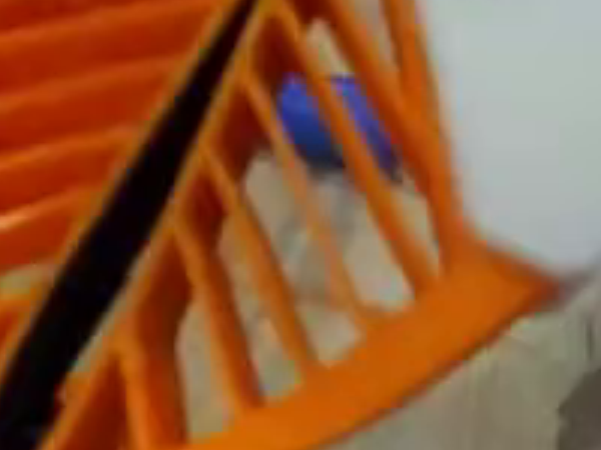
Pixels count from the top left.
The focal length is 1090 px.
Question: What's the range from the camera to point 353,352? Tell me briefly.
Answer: Looks like 126 millimeters.

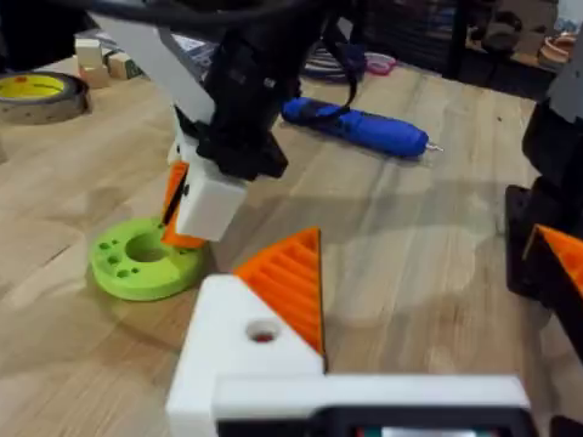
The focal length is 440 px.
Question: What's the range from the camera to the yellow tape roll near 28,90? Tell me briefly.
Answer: Looks like 599 millimeters.

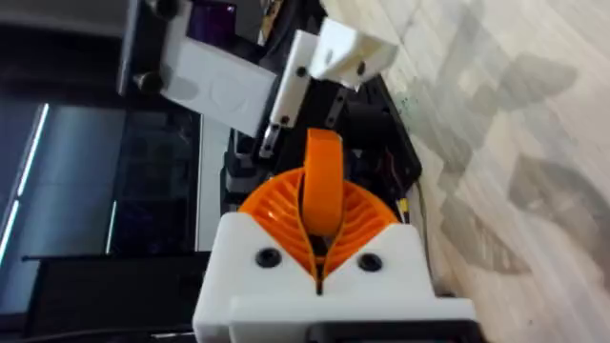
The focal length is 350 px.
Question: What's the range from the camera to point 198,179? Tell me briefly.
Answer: Looks like 3285 millimeters.

